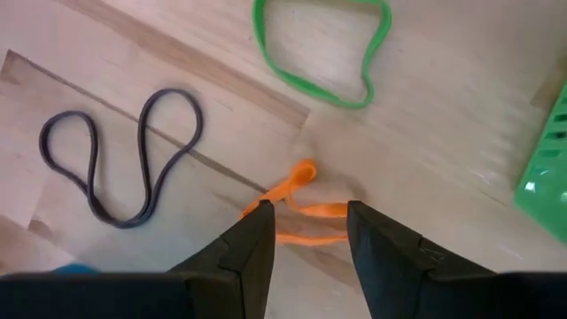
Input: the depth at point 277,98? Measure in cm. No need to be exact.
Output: 13 cm
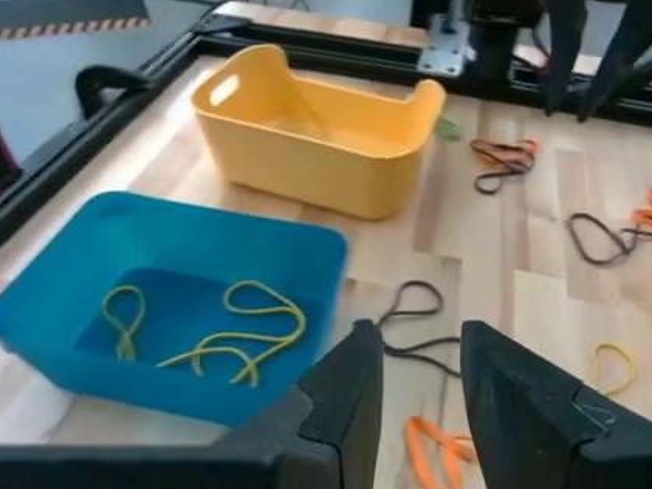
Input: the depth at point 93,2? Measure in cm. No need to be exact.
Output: 295 cm
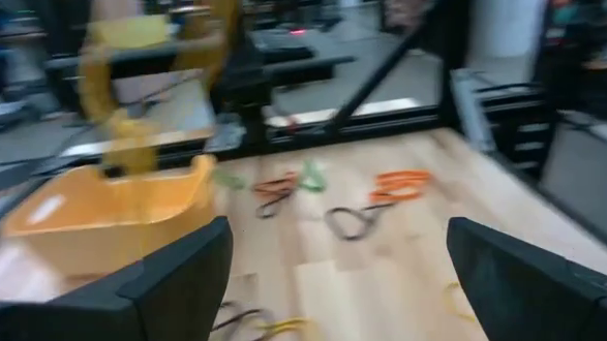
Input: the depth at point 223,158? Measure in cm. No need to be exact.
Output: 60 cm
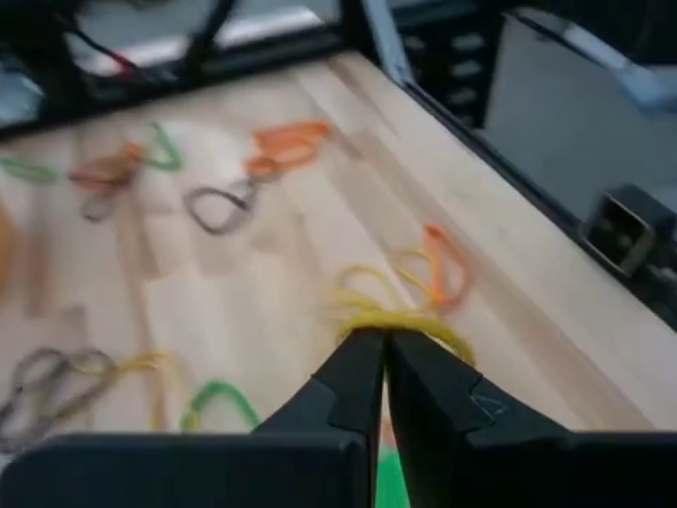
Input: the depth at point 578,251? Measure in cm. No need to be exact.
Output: 35 cm
